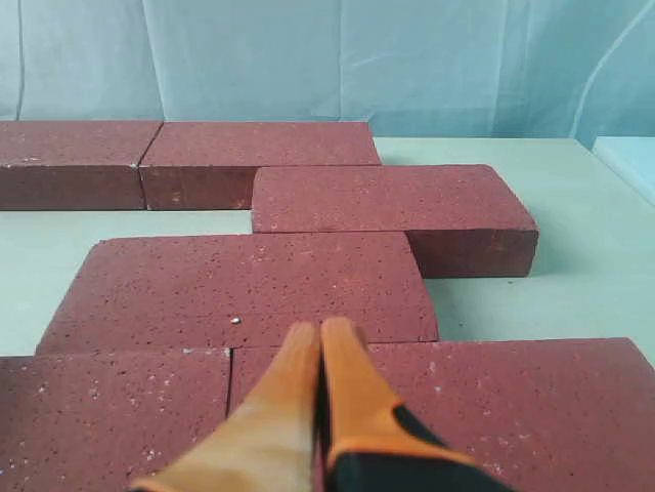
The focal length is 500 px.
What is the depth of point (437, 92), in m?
0.70
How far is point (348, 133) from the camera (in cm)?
56.1
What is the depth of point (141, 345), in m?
0.29
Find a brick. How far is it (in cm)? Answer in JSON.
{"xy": [467, 226], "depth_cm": 40.6}
